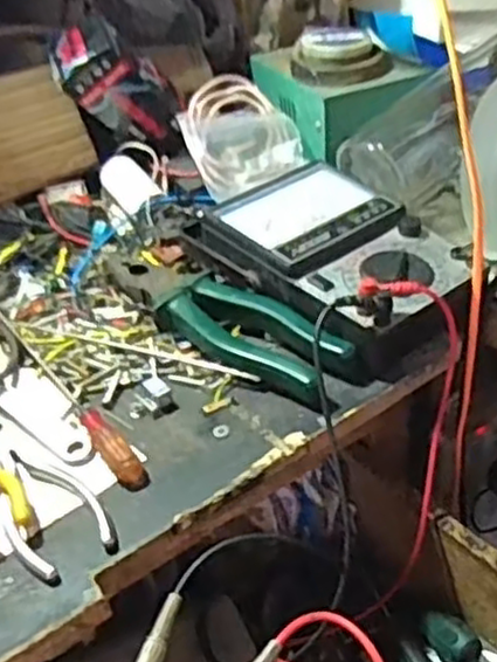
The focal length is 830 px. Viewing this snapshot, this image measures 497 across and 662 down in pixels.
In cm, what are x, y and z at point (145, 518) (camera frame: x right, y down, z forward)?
(-5.3, 9.7, 42.5)

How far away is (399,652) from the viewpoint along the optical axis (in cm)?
51.5

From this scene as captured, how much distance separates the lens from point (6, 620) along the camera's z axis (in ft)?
1.269

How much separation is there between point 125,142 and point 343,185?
18.7 cm

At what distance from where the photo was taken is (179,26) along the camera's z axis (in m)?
0.757

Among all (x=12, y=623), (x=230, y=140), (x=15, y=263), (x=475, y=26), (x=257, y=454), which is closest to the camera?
(x=12, y=623)

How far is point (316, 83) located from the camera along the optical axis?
0.657 metres

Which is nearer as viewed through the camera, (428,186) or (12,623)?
(12,623)

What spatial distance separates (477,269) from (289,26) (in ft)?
1.111

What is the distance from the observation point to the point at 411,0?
83.2 cm

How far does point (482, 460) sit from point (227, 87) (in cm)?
36.7

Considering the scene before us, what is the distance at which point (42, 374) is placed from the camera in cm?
52.2

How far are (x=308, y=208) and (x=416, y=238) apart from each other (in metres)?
0.079

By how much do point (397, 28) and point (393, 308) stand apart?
370 mm

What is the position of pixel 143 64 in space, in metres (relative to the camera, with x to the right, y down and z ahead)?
(-0.078, -0.200, 0.660)

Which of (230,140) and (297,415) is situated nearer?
(297,415)

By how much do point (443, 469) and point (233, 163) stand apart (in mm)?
290

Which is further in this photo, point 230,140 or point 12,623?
point 230,140

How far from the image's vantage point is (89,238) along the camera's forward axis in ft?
2.065

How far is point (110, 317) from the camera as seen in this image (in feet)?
1.868

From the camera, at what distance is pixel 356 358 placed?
485 millimetres

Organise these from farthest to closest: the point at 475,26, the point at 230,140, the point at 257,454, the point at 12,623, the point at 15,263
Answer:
the point at 475,26
the point at 230,140
the point at 15,263
the point at 257,454
the point at 12,623

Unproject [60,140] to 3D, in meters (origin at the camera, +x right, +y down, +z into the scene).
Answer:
(-0.144, -0.145, 0.674)
